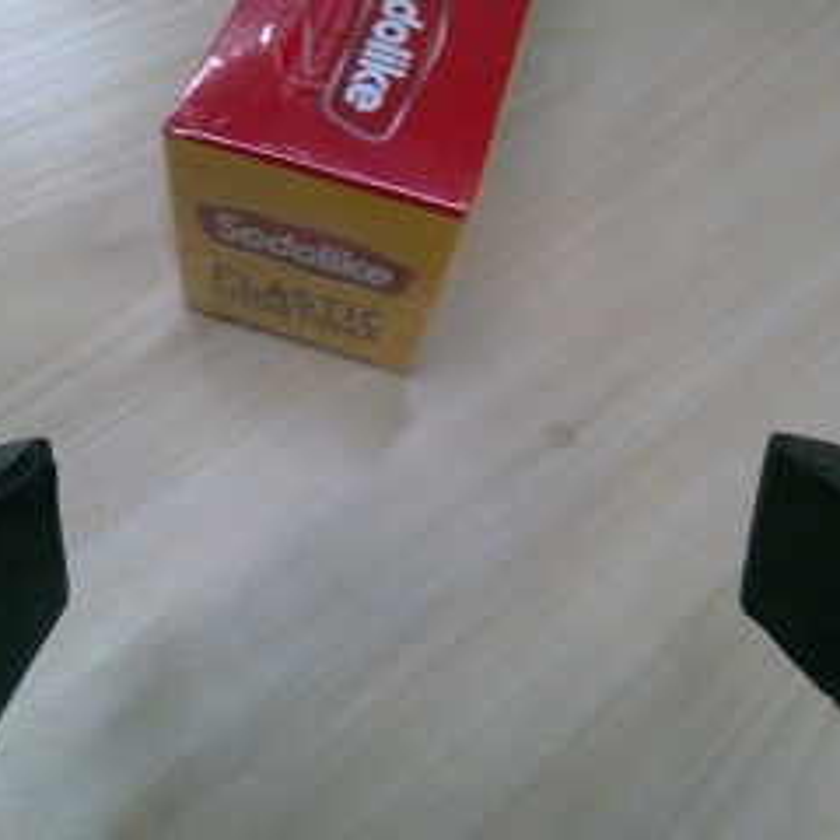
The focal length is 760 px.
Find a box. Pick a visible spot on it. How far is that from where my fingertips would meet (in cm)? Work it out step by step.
Where the fingertips would meet: pixel (394, 470), depth ≈ 11.4 cm
Box: pixel (330, 124), depth ≈ 12.9 cm
Forward = object depth - fingertip depth = 12.9 - 11.4 = 1.5 cm
Right of the fingertips ≈ -0.9 cm
Down from the fingertips ≈ -5.8 cm
Distance = √(forward² + right² + down²) = √(1.5² + (-0.9)² + (-5.8)²) = 6.1 cm
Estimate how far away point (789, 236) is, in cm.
19.3
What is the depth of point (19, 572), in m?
0.083
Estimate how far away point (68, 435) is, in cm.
15.2
